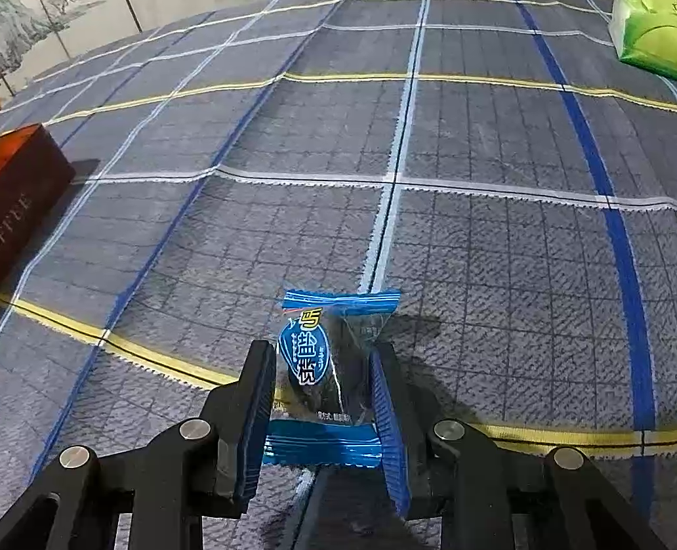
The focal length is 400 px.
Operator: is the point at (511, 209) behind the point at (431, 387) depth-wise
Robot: Yes.
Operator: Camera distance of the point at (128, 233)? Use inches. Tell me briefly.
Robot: That's 7.8 in.
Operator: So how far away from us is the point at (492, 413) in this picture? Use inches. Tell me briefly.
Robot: 4.5 in.
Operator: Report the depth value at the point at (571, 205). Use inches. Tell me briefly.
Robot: Maybe 6.2 in.
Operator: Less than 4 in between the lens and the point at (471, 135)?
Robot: No.
